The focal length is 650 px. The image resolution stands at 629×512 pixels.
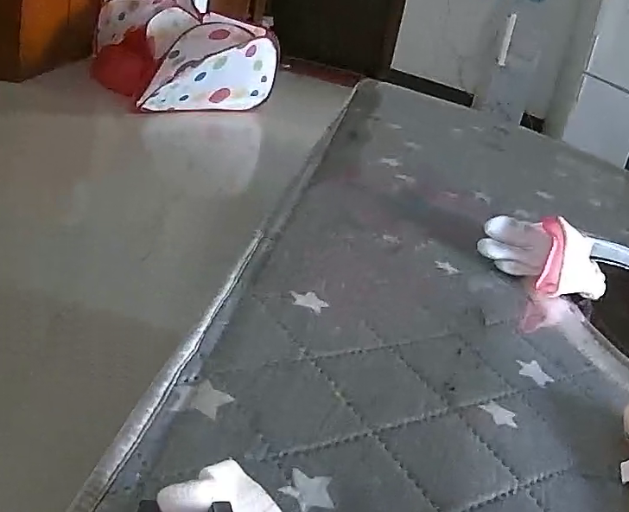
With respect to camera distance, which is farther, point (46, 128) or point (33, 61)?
point (33, 61)

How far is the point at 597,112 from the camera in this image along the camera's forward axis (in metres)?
3.773

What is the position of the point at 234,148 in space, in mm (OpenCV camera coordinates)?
(-320, -450, 2636)

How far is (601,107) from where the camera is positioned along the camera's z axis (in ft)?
12.330

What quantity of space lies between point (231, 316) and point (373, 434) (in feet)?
0.340

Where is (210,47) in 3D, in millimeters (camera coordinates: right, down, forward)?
(-442, -972, 2832)

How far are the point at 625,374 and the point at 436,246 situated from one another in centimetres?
17.1

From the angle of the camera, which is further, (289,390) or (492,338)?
(492,338)

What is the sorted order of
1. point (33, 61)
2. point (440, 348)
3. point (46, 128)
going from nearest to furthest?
point (440, 348), point (46, 128), point (33, 61)

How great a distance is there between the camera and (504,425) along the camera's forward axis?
1.023ft

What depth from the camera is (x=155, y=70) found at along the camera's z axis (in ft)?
9.731

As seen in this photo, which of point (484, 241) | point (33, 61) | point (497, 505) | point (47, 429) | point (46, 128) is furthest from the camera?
point (33, 61)

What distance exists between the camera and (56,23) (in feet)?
10.215

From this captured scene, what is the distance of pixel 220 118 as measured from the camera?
9.664 feet

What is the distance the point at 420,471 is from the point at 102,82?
10.694ft

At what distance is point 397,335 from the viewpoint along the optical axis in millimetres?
361

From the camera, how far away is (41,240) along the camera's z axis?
169.0 centimetres

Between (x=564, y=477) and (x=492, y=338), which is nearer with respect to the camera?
(x=564, y=477)

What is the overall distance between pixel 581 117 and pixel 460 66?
0.907 m

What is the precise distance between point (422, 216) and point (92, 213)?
1.560 metres

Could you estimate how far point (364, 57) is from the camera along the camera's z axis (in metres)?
4.391

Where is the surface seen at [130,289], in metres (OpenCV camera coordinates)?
(-0.467, 0.081, 1.582)

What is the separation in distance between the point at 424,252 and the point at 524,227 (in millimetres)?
85
